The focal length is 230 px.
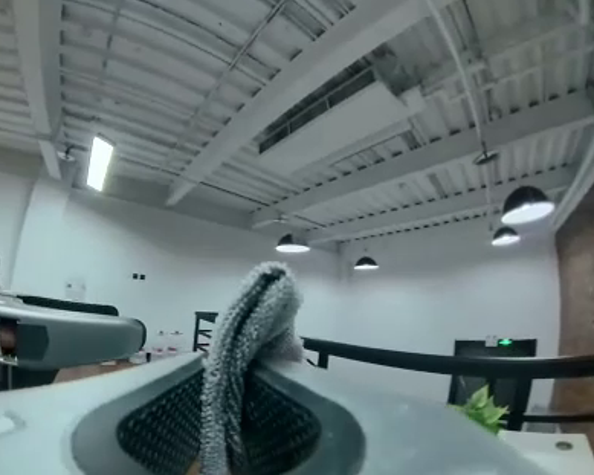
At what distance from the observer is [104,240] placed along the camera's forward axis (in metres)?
2.661

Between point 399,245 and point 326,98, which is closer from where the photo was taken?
point 326,98

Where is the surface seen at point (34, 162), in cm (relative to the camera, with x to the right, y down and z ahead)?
(-369.3, -117.0, 185.6)

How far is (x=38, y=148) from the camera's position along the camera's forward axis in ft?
5.868

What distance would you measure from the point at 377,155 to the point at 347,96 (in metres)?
1.398

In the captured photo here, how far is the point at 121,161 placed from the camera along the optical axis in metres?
2.530

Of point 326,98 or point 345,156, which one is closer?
point 326,98

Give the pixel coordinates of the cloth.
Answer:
[248,352]

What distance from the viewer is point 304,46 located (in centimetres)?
146.3

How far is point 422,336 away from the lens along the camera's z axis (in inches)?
207.56

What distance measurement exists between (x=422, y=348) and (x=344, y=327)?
213.4cm

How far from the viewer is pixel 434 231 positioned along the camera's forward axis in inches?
217.08

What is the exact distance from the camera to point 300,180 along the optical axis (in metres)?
3.586

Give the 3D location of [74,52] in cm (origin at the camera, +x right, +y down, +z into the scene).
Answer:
(-163.1, -154.7, 96.6)

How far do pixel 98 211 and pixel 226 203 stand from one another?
93.98 inches

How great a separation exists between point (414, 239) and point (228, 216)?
453.0 centimetres

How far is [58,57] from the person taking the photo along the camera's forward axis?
0.907 metres

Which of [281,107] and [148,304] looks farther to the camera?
[148,304]
